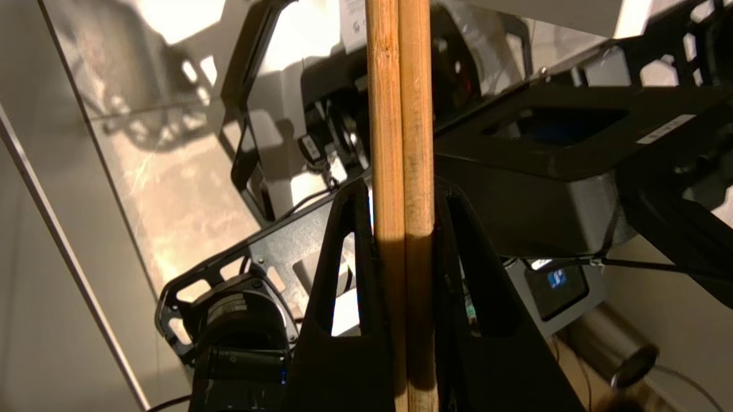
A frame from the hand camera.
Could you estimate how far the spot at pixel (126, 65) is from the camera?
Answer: 83.6 centimetres.
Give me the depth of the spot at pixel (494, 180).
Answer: 37.0 centimetres.
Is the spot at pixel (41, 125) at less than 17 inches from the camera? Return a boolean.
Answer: False
